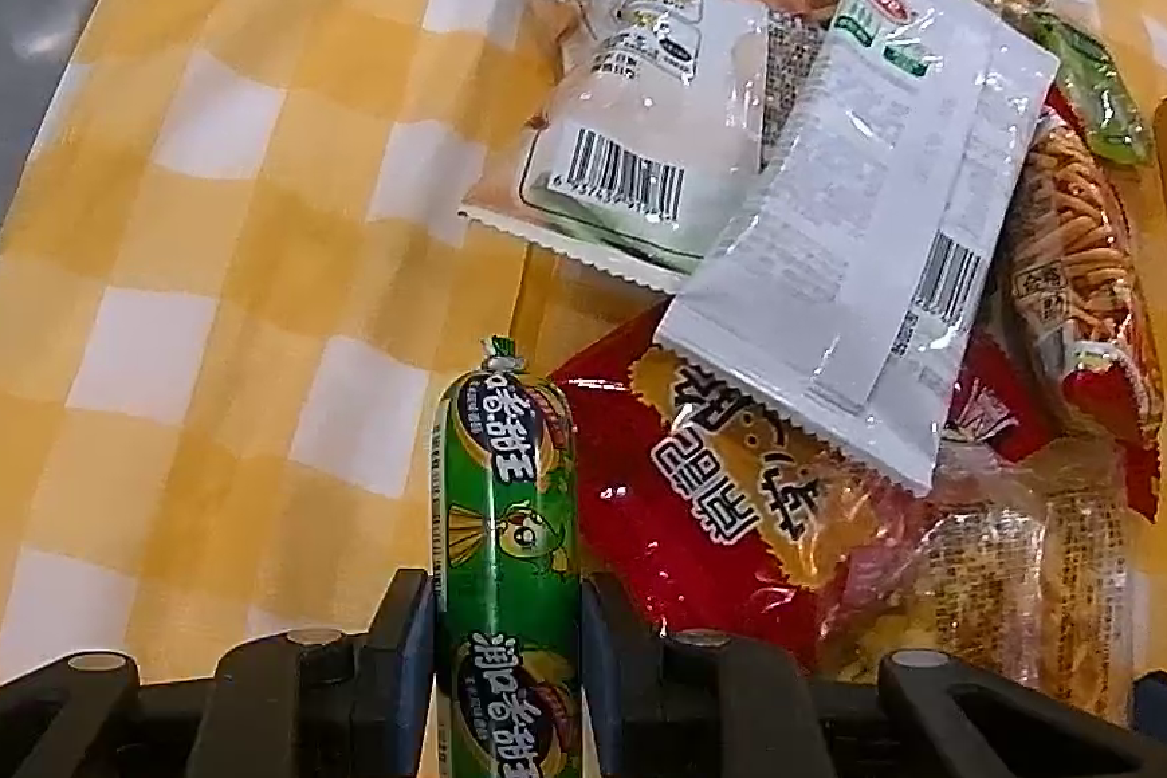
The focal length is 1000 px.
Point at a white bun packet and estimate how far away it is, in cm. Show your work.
Location: (635, 107)
Edge pixels: (554, 92), (759, 163)
Size in the image = √((759 - 554)² + (163 - 92)²) = 217 px
True size ≈ 4.7 cm
Distance = focal length · true size / size in the image = 1000 · 4.7 / 217 = 21.7 cm
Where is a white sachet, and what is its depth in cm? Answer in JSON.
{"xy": [890, 215], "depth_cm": 20.0}
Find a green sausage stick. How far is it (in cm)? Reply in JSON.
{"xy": [507, 523], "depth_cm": 14.0}
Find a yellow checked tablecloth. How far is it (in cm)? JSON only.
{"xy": [246, 215], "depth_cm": 21.8}
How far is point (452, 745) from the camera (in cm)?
13.4
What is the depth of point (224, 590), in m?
0.188
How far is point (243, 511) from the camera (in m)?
0.195
